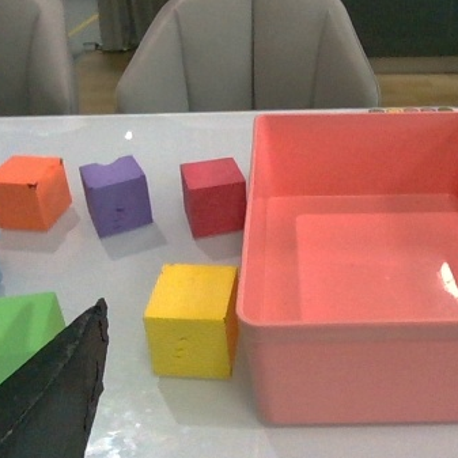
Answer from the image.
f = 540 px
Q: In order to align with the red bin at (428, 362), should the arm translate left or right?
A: right
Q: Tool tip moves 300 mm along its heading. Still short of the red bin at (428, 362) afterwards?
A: no
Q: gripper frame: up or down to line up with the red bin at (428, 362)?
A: down
